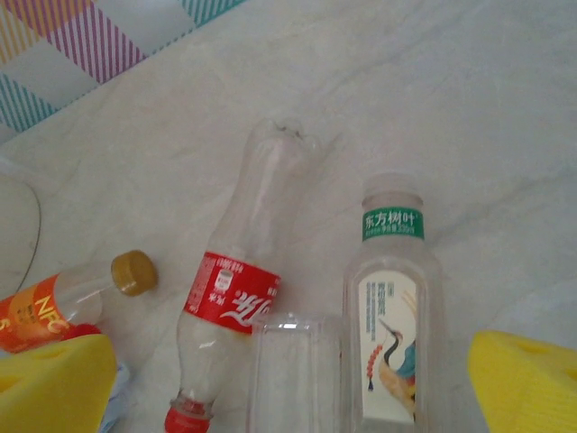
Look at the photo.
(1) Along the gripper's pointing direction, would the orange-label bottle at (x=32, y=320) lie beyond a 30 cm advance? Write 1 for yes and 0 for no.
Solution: 0
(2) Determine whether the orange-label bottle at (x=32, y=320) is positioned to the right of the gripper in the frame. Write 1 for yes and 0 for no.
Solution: 0
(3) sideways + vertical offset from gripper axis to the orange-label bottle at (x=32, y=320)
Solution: left 22.6 cm, then down 14.7 cm
